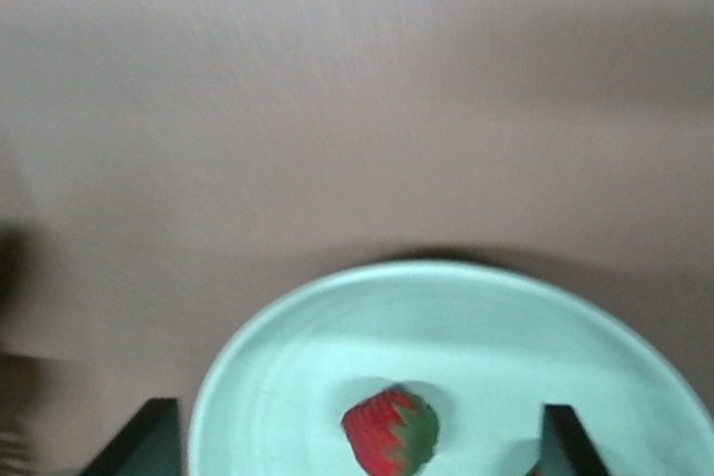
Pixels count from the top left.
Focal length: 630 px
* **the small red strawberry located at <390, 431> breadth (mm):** 33
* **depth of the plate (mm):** 229
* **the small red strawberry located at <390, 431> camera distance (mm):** 231
